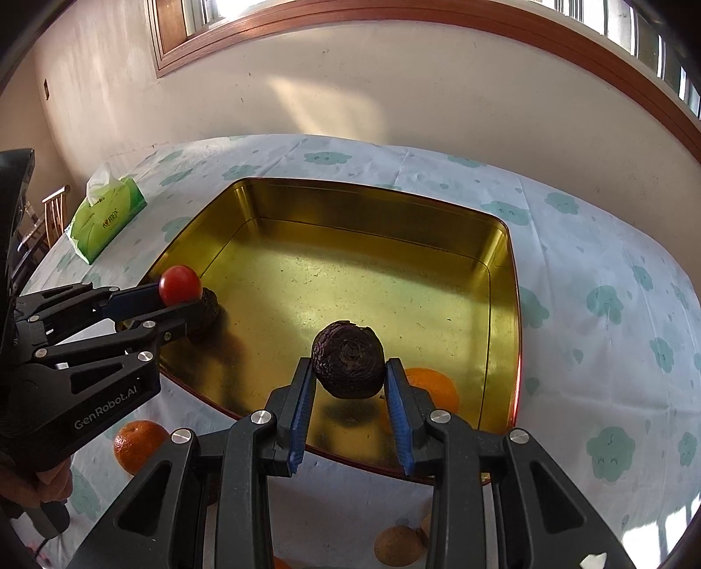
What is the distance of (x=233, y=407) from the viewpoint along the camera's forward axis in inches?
5.83

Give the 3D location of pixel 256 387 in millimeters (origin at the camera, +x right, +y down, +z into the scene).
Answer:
(-58, 57, 156)

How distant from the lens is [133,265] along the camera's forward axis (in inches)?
9.21

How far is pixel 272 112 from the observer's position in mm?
492

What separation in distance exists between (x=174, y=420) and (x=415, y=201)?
233 mm

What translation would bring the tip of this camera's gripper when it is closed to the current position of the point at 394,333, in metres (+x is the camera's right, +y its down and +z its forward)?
(0.029, -0.013, 0.047)

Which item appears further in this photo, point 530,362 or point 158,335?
point 530,362

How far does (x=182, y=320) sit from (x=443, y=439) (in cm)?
13.8

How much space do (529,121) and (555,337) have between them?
1.290 feet

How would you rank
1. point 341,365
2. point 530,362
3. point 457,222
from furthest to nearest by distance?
point 457,222 → point 530,362 → point 341,365

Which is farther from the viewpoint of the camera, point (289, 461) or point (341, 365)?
point (341, 365)

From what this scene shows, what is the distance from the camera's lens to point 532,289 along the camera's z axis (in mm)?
191

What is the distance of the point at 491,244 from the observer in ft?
0.61

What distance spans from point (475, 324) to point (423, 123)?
41.1 cm

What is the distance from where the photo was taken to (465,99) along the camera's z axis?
33.8 centimetres

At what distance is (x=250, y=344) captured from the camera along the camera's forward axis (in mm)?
174

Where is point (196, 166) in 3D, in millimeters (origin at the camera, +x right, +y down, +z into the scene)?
(-269, -230, 378)

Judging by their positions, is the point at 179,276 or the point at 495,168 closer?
the point at 179,276

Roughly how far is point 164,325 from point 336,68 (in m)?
0.52

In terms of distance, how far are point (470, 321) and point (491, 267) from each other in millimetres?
52

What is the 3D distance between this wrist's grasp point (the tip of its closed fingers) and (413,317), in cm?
7.2

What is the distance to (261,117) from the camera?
511 mm

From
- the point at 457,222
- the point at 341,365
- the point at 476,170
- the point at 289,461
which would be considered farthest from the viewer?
the point at 476,170

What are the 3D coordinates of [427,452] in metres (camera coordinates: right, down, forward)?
(0.022, 0.043, 0.064)

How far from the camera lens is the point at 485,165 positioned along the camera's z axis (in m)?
0.32

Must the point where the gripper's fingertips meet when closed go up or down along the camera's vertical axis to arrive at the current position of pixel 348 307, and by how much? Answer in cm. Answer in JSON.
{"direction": "up", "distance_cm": 2.9}

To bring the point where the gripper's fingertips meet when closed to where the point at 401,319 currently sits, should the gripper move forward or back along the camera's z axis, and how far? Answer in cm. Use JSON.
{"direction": "forward", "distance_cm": 5.3}
